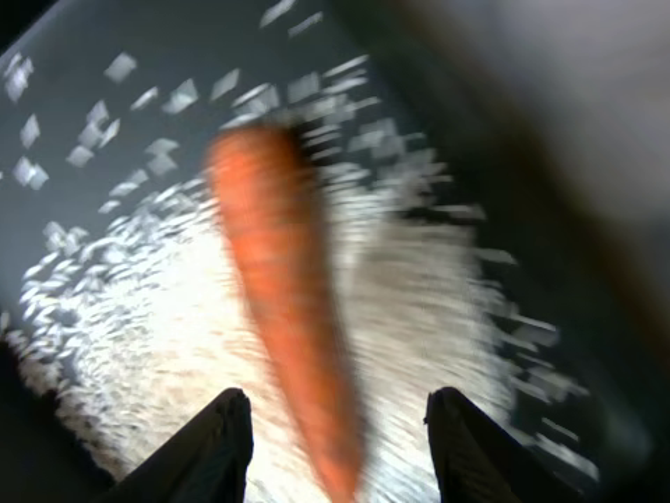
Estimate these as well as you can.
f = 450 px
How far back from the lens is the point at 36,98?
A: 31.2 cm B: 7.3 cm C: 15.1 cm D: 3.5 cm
C
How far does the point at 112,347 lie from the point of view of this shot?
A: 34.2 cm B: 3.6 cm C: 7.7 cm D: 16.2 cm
D
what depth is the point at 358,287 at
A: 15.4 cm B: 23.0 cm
A
